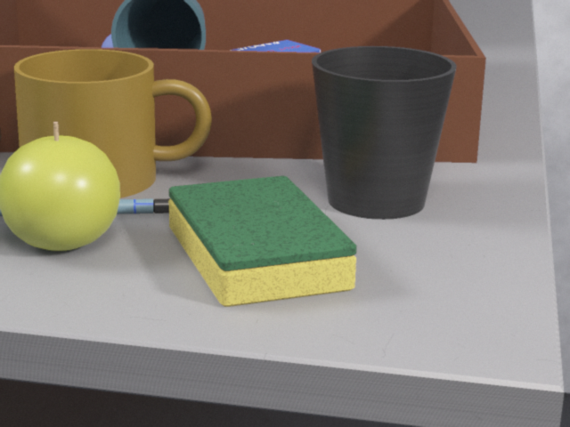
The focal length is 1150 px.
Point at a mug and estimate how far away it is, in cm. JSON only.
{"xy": [104, 108], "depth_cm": 69.5}
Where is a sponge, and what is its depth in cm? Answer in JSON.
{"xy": [261, 240], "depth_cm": 59.4}
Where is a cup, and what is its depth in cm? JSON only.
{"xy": [159, 25], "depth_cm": 92.7}
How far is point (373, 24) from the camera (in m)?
1.021
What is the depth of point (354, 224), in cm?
68.8
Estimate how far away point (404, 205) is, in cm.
69.6
